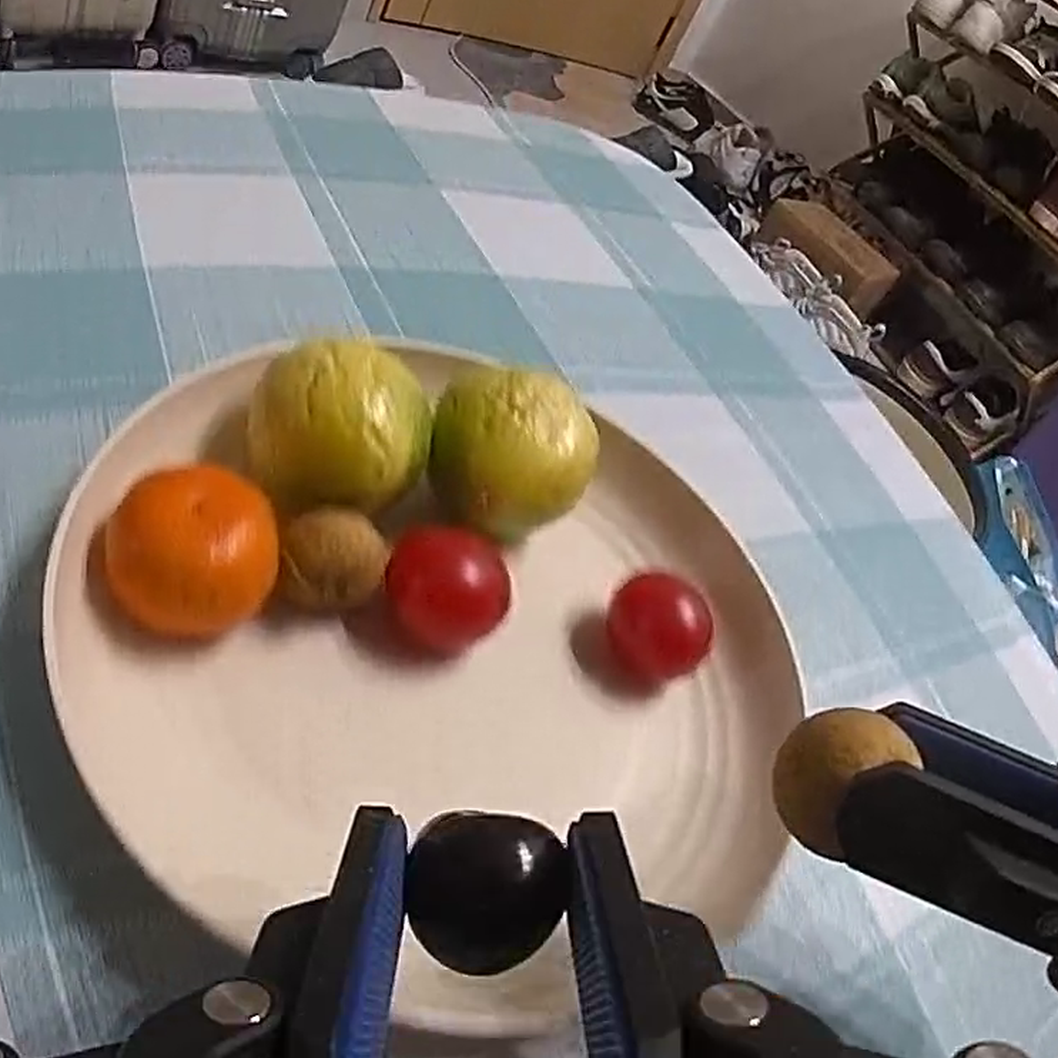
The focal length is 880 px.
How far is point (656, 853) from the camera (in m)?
0.214
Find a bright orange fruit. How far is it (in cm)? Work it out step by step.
Location: (188, 542)
Opposite edges: (190, 466), (190, 638)
Size in pixels = 638 − 466 = 172 px
Physical size ≈ 3.8 cm
Distance = focal length × physical size ÷ size in pixels = 880 × 3.8 ÷ 172 = 19.4 cm
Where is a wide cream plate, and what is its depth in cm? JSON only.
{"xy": [227, 760], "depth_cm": 18.8}
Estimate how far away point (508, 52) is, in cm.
198.7
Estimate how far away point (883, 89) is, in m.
1.384
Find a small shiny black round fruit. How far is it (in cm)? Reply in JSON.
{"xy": [489, 883], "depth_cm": 11.2}
